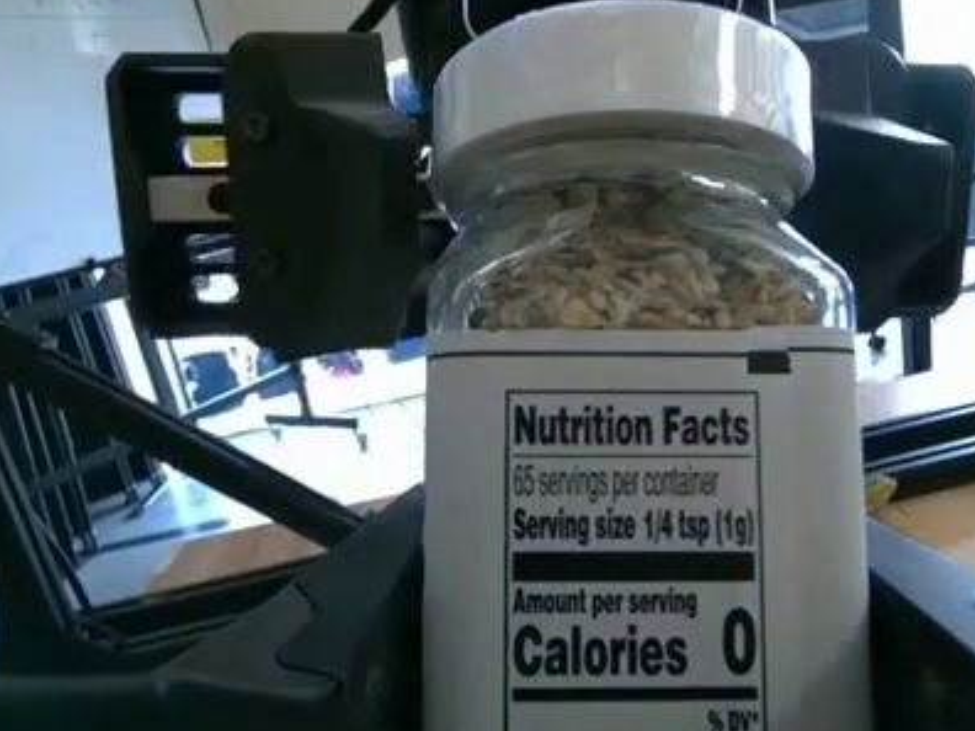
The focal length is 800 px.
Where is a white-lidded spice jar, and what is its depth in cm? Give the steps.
Position in the image: (648, 594)
Edges: (427, 408), (855, 408)
Apparent span = 855 - 427 = 428 px
True span ≈ 4.1 cm
Depth = focal length · true span / apparent span = 800 · 4.1 / 428 = 7.7 cm
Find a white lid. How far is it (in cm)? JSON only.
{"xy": [636, 65], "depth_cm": 7.7}
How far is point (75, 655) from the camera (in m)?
0.444
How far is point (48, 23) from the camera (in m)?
1.626
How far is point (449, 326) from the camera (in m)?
0.080
